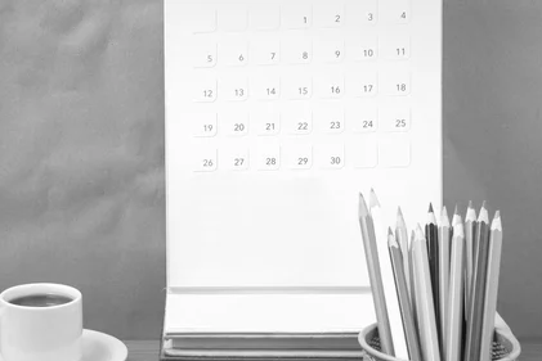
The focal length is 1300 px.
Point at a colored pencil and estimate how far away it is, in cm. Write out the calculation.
Position in the image: (388, 280)
Edges: (372, 190), (402, 359)
Span in the image = sqrt((402 - 372)**2 + (359 - 190)**2) = 172 px
Real span ~ 10.5 cm
Depth = focal length * real span / span in the image = 1300 * 10.5 / 172 = 79.4 cm
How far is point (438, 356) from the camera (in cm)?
78.5
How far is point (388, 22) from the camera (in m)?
0.946
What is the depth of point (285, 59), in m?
0.952
